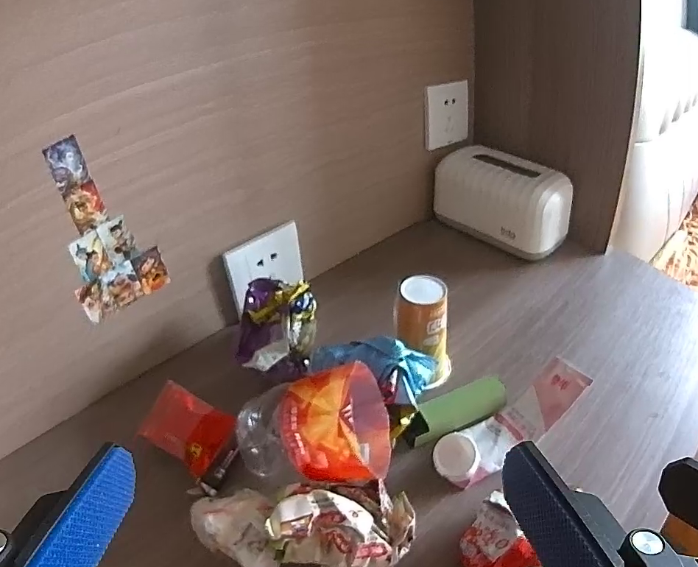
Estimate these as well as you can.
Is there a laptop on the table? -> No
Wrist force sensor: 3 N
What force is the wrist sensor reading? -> 3 N
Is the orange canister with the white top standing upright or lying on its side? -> Standing upright
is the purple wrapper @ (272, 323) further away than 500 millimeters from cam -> No
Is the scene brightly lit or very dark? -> Brightly lit
